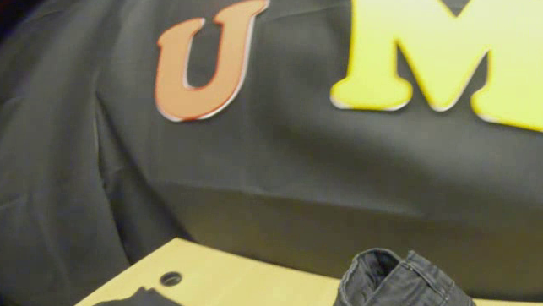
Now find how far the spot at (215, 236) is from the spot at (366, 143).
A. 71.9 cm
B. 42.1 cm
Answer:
B
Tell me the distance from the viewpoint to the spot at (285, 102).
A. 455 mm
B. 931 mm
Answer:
A
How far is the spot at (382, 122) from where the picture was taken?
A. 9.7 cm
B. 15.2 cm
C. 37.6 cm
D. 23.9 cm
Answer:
C
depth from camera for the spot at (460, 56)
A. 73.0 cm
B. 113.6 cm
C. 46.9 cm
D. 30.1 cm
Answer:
D
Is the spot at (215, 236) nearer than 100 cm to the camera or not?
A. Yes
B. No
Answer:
A
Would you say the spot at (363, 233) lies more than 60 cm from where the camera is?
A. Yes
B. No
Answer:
B
